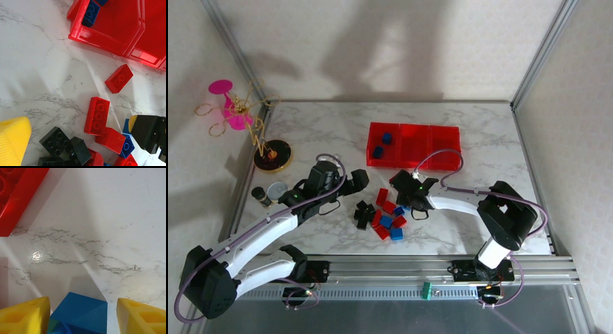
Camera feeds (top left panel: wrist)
Question: Where do I need to move, side to side and up and down, to be pointing at the containers at pixel (125, 30) (centimetres)? Leave out the unit. Count left and up as positive.
Answer: -5.3, +2.8

Question: lateral offset of the legos at pixel (97, 116) from the gripper fingers (centimetres)? Leave out the unit. Use signs: + is left.
Answer: +0.2

Question: How far in front of the end effector tip, along its axis, is the containers at pixel (125, 30) (centimetres)? Leave out the unit.
Answer: 22.4

